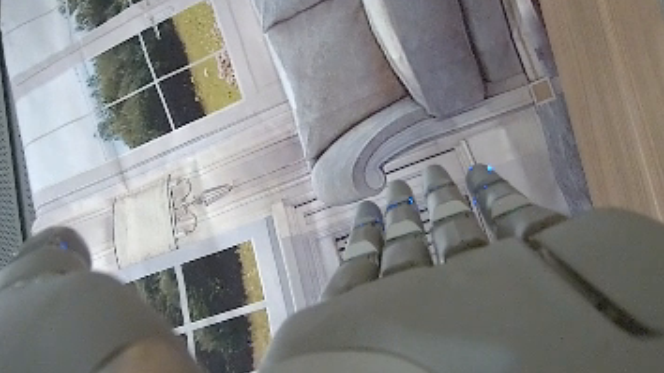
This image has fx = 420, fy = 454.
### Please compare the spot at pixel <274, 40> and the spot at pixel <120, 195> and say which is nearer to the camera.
the spot at pixel <274, 40>

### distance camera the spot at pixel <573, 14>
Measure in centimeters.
about 41.8 centimeters

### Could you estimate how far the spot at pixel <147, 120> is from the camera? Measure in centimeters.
about 65.3 centimeters

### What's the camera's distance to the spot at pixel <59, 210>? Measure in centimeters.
about 70.2 centimeters

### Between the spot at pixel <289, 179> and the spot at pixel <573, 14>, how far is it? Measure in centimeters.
about 38.6 centimeters

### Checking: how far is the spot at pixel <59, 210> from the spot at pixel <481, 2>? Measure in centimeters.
about 71.7 centimeters

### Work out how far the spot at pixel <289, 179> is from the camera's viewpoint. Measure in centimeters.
about 59.5 centimeters

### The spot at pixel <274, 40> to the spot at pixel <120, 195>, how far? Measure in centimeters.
about 34.6 centimeters

